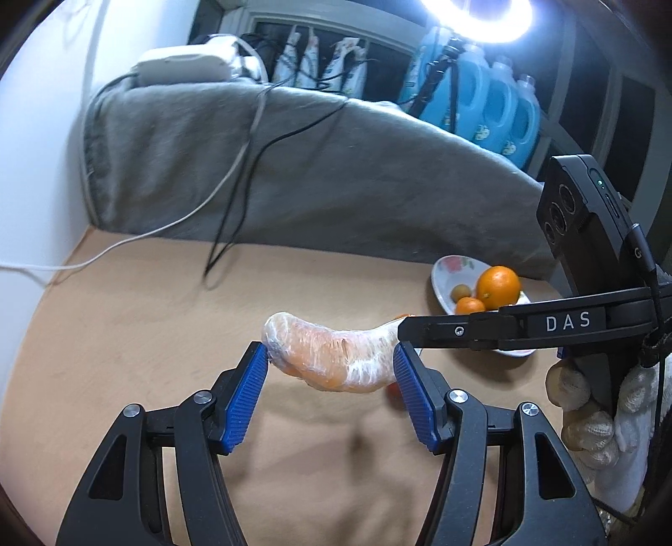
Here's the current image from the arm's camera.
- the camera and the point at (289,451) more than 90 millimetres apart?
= Yep.
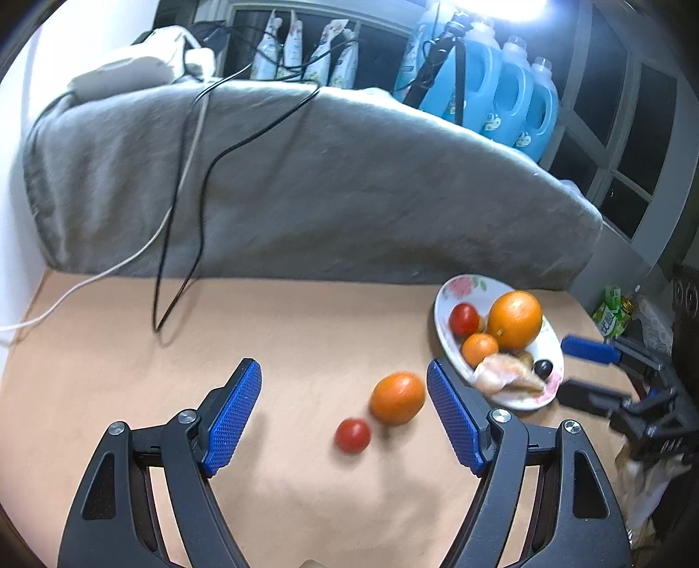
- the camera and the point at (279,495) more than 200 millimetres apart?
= Nope.
